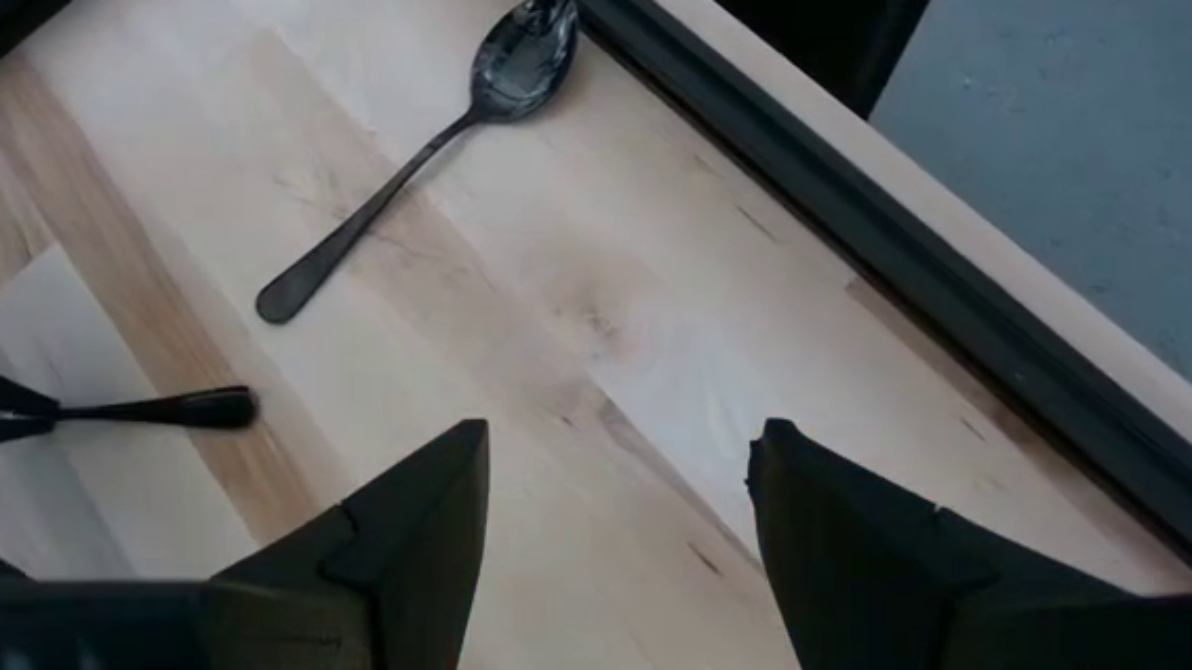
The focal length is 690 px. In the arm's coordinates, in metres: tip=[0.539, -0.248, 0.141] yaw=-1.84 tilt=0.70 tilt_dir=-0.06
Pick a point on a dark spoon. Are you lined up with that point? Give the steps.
Dark spoon: at (527, 53)
Going straight down, the gripper lands at: (655, 510)
Offset right in the image ~ -0.040 m
Offset up in the image ~ 0.166 m
Image right, in the arm's axes = (cos(yaw), sin(yaw)) = (cos(-1.84), sin(-1.84)) = (-0.266, -0.964)
Image up, in the arm's axes = (-sin(yaw), cos(yaw)) = (0.964, -0.266)
Move = offset right * image right + offset up * image up = -0.040 * (-0.266, -0.964) + 0.166 * (0.964, -0.266) = (0.171, -0.006) m
New position = tip + move = (0.539, -0.248) + (0.171, -0.006) = (0.710, -0.254) m
Distance to move = sqrt(0.171**2 + (-0.006)**2) = 0.171 m
Lined up (within 0.02 m)? 0.171 >= 0.02, so no
